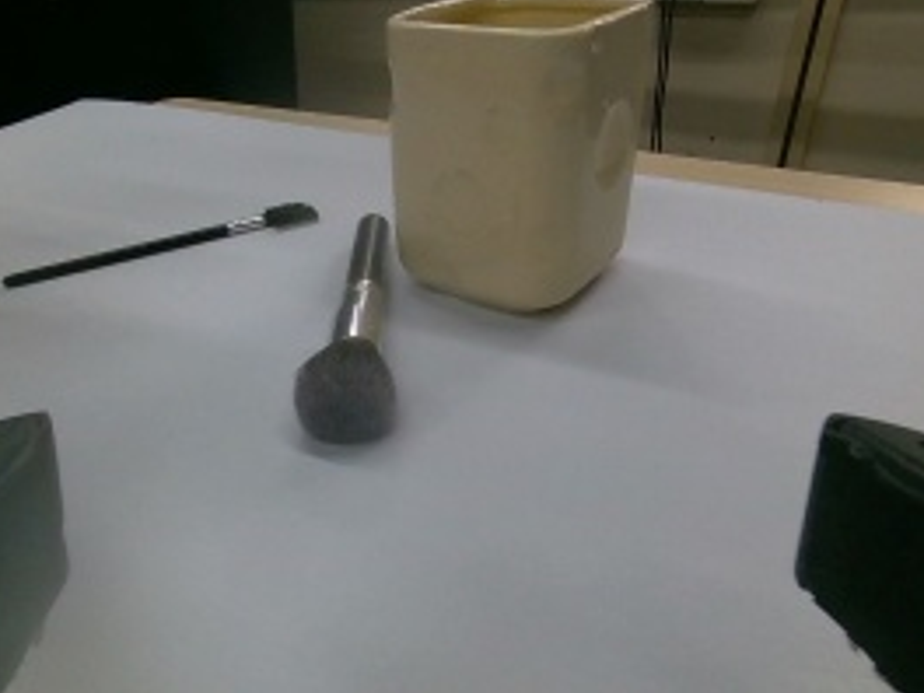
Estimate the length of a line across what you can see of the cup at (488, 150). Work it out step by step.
Physical size ≈ 9.5 cm
Edges: (393, 150), (635, 150)
Size in pixels = 635 - 393 = 242 px
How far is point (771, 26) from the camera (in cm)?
127.6
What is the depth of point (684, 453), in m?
0.23
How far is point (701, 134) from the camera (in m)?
1.42
